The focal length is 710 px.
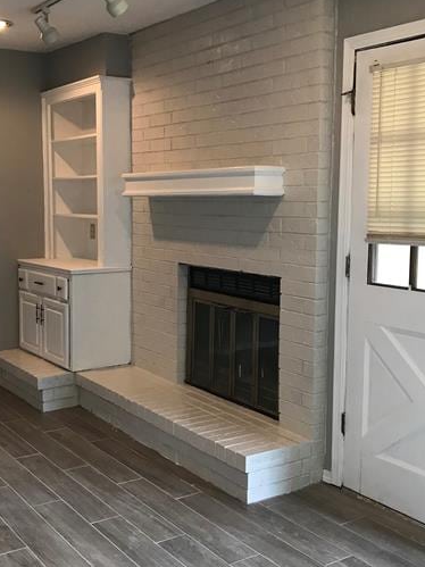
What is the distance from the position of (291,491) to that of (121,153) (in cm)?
249

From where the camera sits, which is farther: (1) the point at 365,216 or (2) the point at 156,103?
(2) the point at 156,103

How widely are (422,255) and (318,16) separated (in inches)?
47.2

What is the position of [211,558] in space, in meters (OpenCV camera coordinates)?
(0.00, 1.09, 2.84)

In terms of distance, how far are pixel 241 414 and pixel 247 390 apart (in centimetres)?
19

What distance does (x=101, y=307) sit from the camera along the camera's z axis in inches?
188

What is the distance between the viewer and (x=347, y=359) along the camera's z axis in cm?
342

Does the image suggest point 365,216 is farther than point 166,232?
No

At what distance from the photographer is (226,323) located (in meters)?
4.20

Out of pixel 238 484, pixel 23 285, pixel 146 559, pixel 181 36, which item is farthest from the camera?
pixel 23 285

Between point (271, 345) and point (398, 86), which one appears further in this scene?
point (271, 345)

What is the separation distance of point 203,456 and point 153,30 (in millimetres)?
2626

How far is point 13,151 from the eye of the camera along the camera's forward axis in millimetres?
5260

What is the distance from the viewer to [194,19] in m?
4.10

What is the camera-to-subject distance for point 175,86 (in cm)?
432

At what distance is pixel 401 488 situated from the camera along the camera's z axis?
3214 mm

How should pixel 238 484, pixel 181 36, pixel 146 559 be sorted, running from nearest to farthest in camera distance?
1. pixel 146 559
2. pixel 238 484
3. pixel 181 36

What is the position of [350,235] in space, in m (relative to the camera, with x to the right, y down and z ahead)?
(0.64, -0.22, 3.34)

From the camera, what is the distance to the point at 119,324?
486 cm

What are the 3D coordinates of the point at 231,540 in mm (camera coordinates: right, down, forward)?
(77, 1066, 2987)

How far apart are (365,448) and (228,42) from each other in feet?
7.27

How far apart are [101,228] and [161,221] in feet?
1.58

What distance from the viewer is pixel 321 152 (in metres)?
3.38
